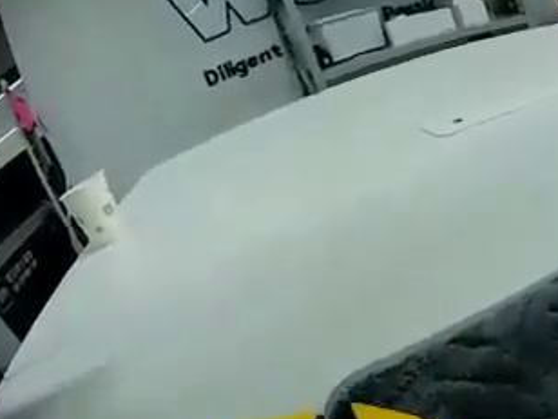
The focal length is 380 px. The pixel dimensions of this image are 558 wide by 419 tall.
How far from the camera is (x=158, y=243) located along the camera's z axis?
29.6 cm

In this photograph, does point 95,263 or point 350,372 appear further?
point 95,263

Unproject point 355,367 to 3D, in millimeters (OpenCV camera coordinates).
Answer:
(28, 60, 135)

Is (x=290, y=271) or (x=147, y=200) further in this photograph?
(x=147, y=200)

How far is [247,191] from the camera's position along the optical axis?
0.346m

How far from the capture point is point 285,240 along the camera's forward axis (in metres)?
0.245

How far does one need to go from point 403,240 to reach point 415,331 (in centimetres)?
7.5

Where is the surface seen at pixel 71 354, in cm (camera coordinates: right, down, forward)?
(-12.4, 8.0, 19.0)

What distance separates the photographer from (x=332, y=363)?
0.141 metres

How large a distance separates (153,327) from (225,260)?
66 millimetres

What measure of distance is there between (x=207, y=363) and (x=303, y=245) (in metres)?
0.099

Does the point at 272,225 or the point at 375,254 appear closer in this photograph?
the point at 375,254

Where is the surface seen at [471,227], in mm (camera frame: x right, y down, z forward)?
(108, 9, 197)

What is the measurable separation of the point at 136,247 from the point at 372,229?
191 mm

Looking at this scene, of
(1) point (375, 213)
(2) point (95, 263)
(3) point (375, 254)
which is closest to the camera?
(3) point (375, 254)

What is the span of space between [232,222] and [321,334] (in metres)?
0.151

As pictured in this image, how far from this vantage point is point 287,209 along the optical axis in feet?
0.947

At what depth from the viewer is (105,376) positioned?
0.546ft

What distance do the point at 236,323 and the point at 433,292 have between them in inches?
3.74

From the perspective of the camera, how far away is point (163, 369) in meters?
0.163

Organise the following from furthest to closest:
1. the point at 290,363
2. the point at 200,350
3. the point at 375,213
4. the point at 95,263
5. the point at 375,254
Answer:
the point at 95,263, the point at 375,213, the point at 375,254, the point at 200,350, the point at 290,363

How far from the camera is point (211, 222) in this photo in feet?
0.998

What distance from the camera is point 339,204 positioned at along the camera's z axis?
0.273 meters
